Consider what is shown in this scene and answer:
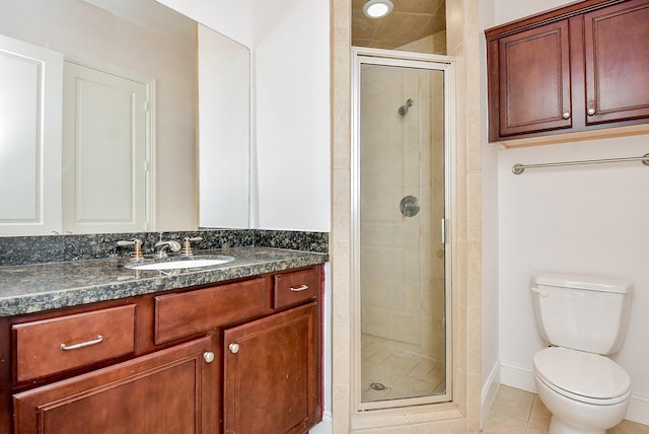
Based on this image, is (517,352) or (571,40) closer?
(571,40)

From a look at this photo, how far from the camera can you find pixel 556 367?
1524mm

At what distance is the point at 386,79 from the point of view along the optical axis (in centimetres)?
176

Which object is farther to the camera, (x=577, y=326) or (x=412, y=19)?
(x=412, y=19)

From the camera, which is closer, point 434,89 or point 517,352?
point 434,89

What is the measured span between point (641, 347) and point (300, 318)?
6.15 ft

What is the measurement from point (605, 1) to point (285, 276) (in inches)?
79.7

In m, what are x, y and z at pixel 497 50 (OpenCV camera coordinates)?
(1.00, -0.96, 1.86)

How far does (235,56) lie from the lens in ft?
6.24

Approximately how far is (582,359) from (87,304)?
2.10 meters

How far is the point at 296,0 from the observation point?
172 centimetres

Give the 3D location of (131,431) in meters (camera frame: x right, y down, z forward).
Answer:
(-0.54, 0.60, 0.91)

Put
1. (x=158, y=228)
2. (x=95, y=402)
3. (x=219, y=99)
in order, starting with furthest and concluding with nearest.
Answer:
(x=219, y=99) > (x=158, y=228) > (x=95, y=402)

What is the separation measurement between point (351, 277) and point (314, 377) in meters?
0.50

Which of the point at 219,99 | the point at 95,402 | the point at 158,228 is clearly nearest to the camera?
the point at 95,402

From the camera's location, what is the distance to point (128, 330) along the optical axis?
0.90 meters

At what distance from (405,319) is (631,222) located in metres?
1.35

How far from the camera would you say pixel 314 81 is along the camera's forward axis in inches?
64.8

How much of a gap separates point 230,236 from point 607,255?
7.04 feet

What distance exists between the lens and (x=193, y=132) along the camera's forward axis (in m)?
1.73

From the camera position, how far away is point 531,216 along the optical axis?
2.05 meters

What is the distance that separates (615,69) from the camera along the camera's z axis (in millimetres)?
1568

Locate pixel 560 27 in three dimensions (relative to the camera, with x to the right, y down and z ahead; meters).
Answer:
(1.24, -0.99, 1.69)
